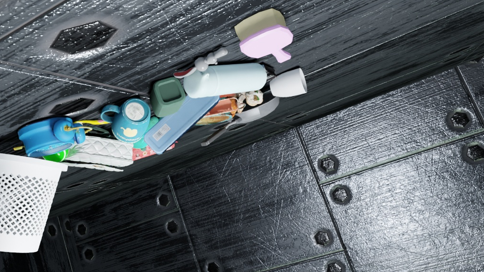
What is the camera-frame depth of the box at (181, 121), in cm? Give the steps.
Edge pixels: (155, 152), (217, 96)
Physical span across the view ≈ 20.1 cm
Apparent span = √((217 − 155)² + (152 − 96)²) = 84 px
Focal length ≈ 440 px
Depth = focal length × physical span ÷ apparent span = 440 × 20.1 ÷ 84 = 105.3 cm
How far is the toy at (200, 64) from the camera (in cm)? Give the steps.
Edge pixels: (177, 78), (226, 47)
Physical span across the view ≈ 11.3 cm
Apparent span = √((226 − 177)² + (78 − 47)²) = 58 px
Depth = focal length × physical span ÷ apparent span = 440 × 11.3 ÷ 58 = 85.7 cm
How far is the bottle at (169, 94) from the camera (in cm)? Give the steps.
Edge pixels: (167, 77), (167, 115)
Physical span across the view ≈ 8.4 cm
Apparent span = 115 − 77 = 38 px
Depth = focal length × physical span ÷ apparent span = 440 × 8.4 ÷ 38 = 97.3 cm
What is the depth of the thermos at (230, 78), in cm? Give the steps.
Edge pixels: (183, 84), (266, 74)
Physical span across the view ≈ 18.5 cm
Apparent span = √((266 − 183)² + (84 − 74)²) = 84 px
Depth = focal length × physical span ÷ apparent span = 440 × 18.5 ÷ 84 = 96.9 cm
